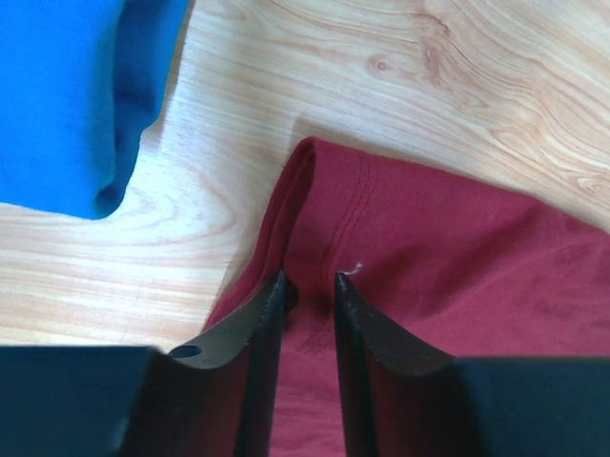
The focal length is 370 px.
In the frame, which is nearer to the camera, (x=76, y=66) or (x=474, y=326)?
(x=76, y=66)

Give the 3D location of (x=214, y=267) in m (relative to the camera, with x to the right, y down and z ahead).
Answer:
(-0.041, 0.015, 0.160)

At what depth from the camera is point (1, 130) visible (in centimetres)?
7.3

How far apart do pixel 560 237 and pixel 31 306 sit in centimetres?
23.6

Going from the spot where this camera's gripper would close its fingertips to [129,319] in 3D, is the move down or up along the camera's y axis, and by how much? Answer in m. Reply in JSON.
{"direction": "down", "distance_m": 0.019}

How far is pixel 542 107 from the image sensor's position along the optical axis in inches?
5.79

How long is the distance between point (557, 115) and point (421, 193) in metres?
0.063

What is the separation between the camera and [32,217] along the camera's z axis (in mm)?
136

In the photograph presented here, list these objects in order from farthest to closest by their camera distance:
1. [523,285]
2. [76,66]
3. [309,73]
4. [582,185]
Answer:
[523,285] > [582,185] > [309,73] > [76,66]

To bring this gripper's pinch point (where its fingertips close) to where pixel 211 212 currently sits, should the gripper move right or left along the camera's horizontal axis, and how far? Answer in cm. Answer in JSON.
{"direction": "left", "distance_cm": 3.8}

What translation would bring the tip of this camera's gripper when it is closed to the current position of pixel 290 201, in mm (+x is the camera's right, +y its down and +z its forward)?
(-7, -32, -3)

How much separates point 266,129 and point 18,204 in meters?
0.077

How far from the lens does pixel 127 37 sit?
0.292 ft

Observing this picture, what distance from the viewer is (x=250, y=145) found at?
13.6 cm

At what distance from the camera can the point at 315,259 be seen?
161 mm

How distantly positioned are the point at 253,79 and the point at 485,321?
0.561 feet

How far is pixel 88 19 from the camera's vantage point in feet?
0.220

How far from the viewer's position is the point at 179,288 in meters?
0.162

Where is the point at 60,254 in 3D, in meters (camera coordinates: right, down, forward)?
(-0.099, 0.009, 0.145)

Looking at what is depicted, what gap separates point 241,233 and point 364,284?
6.1 centimetres

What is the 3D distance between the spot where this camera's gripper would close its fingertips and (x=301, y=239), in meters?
0.018

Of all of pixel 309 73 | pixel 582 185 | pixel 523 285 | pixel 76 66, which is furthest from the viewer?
pixel 523 285

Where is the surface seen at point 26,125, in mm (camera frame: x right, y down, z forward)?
(-57, -21, 73)

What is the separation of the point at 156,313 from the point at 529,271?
0.596ft

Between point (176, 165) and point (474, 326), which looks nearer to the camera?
point (176, 165)

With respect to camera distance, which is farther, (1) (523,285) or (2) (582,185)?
(1) (523,285)

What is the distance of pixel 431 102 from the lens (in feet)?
0.455
